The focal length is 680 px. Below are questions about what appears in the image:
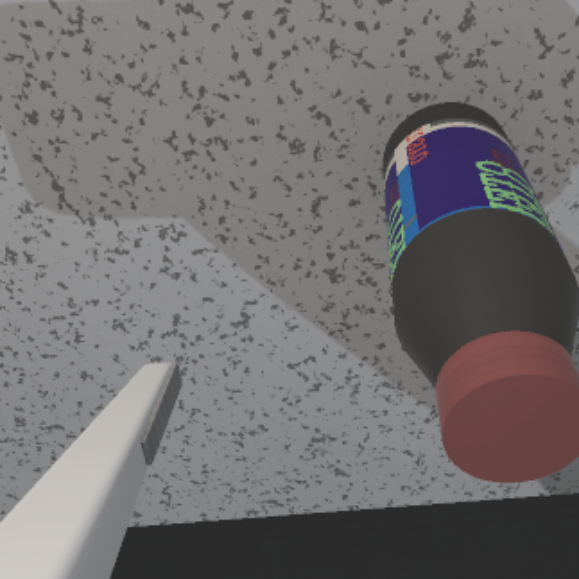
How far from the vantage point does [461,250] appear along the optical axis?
148 mm

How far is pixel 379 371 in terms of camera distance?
11.38 inches

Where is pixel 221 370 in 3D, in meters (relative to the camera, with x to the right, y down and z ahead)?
(-0.028, 0.034, 0.295)

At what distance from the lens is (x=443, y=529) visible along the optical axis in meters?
0.693

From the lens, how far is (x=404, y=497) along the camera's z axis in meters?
0.334

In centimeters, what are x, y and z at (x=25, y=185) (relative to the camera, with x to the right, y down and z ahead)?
(-9.1, -3.7, 25.2)

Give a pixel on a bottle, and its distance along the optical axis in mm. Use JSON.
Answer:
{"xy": [483, 296], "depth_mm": 140}

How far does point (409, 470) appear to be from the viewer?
1.059 feet

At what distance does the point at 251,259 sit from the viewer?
0.262m

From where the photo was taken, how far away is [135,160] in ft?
0.796

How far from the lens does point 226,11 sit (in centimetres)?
21.1
